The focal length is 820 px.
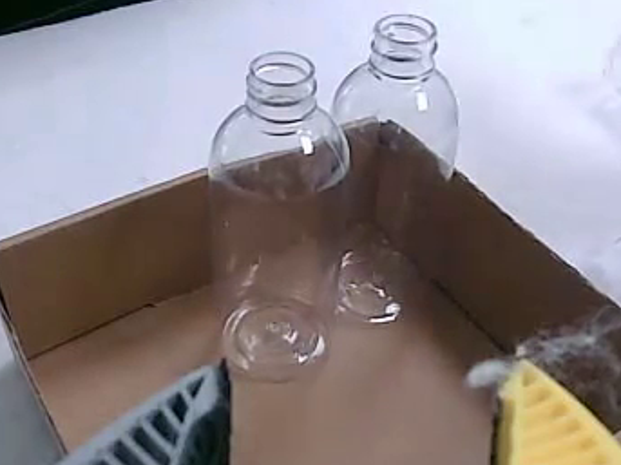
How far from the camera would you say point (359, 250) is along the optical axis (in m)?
0.311

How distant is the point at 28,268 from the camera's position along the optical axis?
0.268m

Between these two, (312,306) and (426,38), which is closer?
(426,38)

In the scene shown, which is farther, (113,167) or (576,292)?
(113,167)

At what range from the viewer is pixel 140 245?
0.291 m

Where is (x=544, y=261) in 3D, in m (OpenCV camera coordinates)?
(0.077, 0.010, 0.272)

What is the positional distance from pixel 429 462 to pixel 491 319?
62 millimetres

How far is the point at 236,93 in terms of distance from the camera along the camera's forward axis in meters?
0.425

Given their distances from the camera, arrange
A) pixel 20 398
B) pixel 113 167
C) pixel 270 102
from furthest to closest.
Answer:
pixel 113 167
pixel 20 398
pixel 270 102

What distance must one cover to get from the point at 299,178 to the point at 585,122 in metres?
0.227

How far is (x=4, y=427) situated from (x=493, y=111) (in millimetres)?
276

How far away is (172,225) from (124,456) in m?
0.200

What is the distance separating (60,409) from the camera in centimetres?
27.7

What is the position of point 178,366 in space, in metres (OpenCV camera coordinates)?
(-0.047, 0.048, 0.292)

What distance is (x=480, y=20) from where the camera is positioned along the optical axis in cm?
48.6

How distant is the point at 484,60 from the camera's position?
45.4 centimetres

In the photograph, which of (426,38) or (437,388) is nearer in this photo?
(426,38)

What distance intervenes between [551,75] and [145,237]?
26.0 cm

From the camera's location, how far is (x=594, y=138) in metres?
0.404

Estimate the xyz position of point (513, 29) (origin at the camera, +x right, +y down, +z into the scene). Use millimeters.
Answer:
(118, -119, 480)

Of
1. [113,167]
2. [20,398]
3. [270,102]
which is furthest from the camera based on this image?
[113,167]

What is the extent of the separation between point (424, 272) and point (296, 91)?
0.123 meters

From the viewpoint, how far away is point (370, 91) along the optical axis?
9.94 inches
